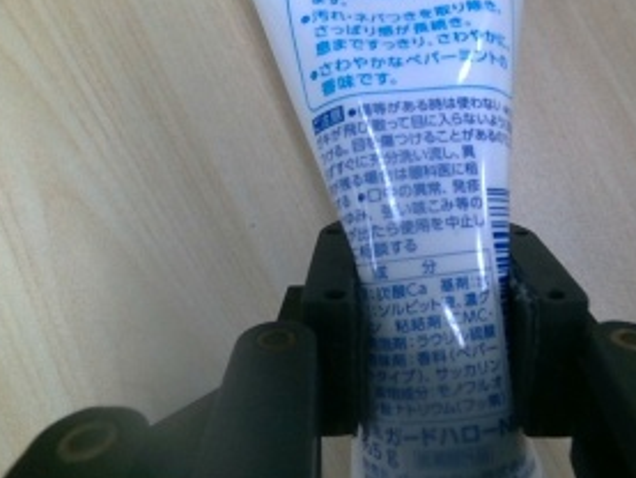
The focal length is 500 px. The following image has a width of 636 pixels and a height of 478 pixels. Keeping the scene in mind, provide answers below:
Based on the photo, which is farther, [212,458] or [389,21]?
[389,21]

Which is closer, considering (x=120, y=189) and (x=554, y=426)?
(x=554, y=426)

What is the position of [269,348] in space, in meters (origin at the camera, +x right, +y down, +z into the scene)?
(-0.006, 0.015, 0.071)

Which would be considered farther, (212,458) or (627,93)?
(627,93)

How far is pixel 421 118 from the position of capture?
3.16 inches

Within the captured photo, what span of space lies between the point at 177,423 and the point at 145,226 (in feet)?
0.23

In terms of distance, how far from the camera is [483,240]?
0.263 feet

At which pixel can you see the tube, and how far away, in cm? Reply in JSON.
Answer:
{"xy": [414, 162], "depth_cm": 8.0}

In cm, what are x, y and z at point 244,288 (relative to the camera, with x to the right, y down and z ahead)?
(-1.7, 1.2, 12.3)

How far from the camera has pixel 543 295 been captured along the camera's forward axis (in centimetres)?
7.2

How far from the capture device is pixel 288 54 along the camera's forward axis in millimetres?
86

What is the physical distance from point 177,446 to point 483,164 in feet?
0.20

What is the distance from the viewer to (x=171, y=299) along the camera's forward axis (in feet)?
0.41

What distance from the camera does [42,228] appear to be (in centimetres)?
12.8

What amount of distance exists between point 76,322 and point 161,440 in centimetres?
7.5

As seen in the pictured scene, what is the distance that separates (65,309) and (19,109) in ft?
0.16

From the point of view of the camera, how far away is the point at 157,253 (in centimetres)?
12.5

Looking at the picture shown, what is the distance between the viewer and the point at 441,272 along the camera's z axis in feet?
0.26
